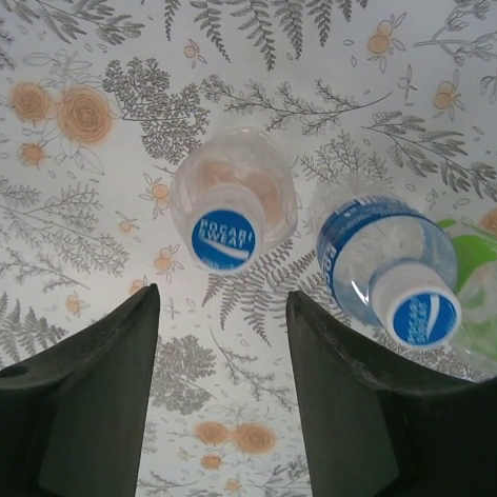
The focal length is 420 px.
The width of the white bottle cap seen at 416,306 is 2.9 cm.
